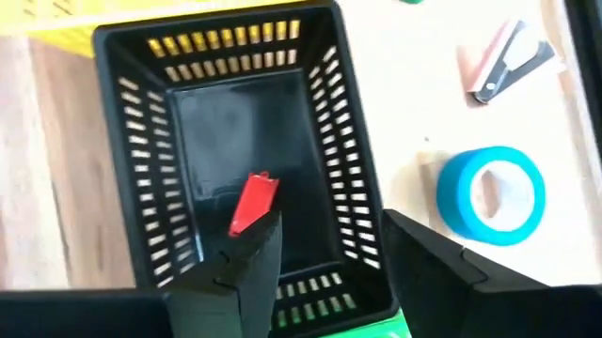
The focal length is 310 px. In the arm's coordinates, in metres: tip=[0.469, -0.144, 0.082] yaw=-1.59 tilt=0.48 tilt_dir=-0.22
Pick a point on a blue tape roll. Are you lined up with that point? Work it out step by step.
Blue tape roll: pixel (463, 168)
Spot straight below the gripper: (309, 214)
Error right in the picture ≈ 0.091 m
Error up in the picture ≈ 0.028 m
Picture right, in the arm's axes = (cos(yaw), sin(yaw)) = (cos(-1.59), sin(-1.59)) = (-0.019, -1.000)
Picture up, in the arm's axes = (-sin(yaw), cos(yaw)) = (1.000, -0.019)
Move = error right × picture right + error up × picture up = 0.091 × (-0.019, -1.000) + 0.028 × (1.000, -0.019) = (0.026, -0.092) m
Goal = tip + move = (0.469, -0.144) + (0.026, -0.092) = (0.495, -0.236) m
Distance to move = √(0.026² + (-0.092)²) = 0.096 m
Lined up (within 0.02 m)? 0.096 ≥ 0.02, so no
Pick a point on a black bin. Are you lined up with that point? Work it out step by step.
Black bin: pixel (230, 97)
Spot straight below the gripper: (309, 214)
Error right in the picture ≈ -0.049 m
Error up in the picture ≈ 0.072 m
Picture right, in the arm's axes = (cos(yaw), sin(yaw)) = (cos(-1.59), sin(-1.59)) = (-0.019, -1.000)
Picture up, in the arm's axes = (-sin(yaw), cos(yaw)) = (1.000, -0.019)
Move = error right × picture right + error up × picture up = -0.049 × (-0.019, -1.000) + 0.072 × (1.000, -0.019) = (0.073, 0.048) m
Goal = tip + move = (0.469, -0.144) + (0.073, 0.048) = (0.542, -0.096) m
Distance to move = √(0.073² + 0.048²) = 0.087 m
Lined up (within 0.02 m)? 0.087 ≥ 0.02, so no
